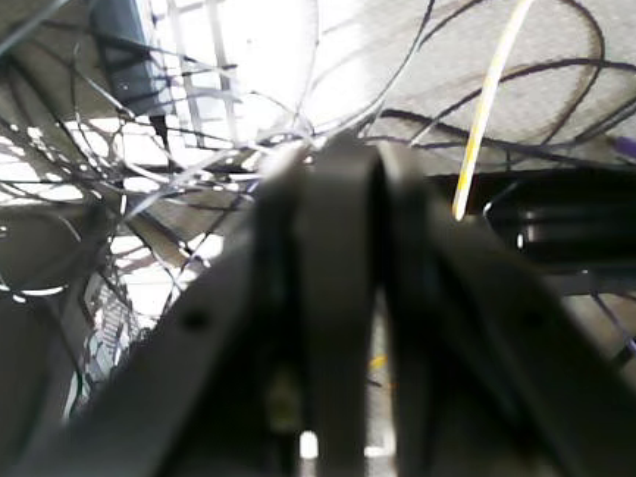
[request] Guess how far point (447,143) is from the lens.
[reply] About 72.1 cm.
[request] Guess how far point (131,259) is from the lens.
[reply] About 82.1 cm.
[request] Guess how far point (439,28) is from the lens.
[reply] About 64.9 cm.
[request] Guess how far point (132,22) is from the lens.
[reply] About 60.9 cm.
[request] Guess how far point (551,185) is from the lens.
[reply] About 74.7 cm.
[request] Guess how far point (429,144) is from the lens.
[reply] About 70.4 cm.
